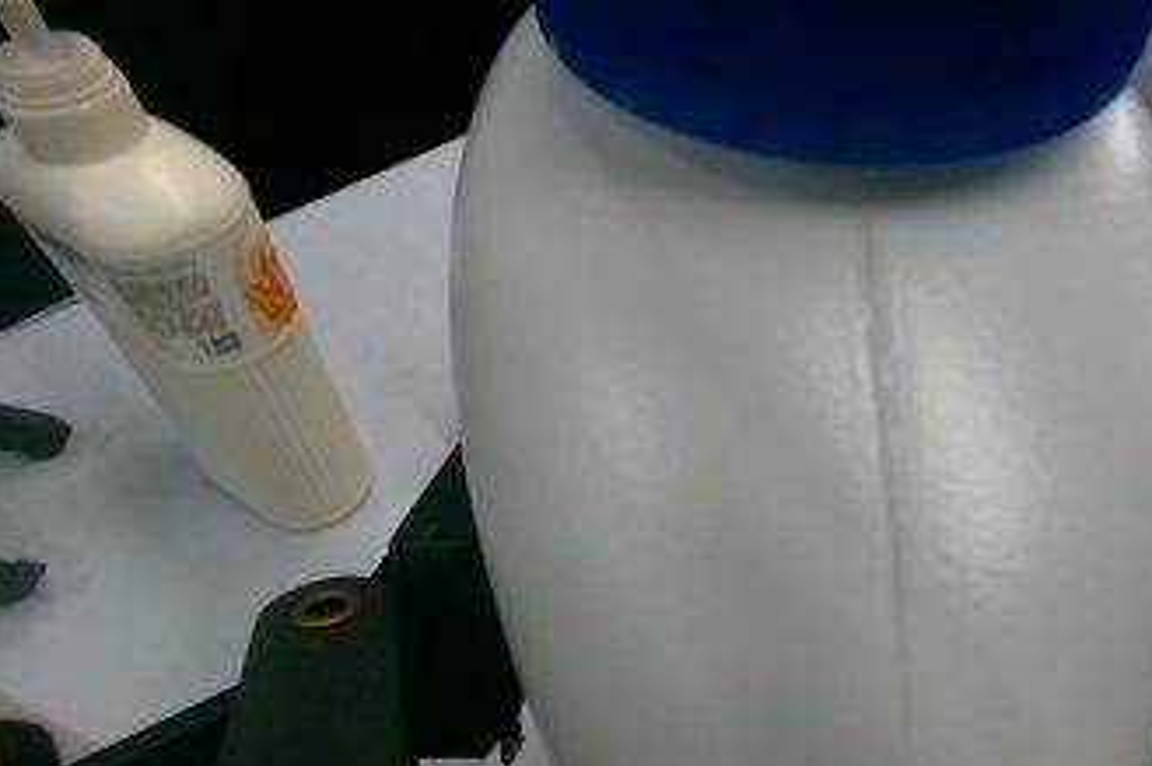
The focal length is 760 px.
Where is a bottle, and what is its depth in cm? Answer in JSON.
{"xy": [131, 201], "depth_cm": 23.7}
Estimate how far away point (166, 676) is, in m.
0.32
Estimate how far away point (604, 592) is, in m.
0.06
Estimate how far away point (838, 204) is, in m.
0.06
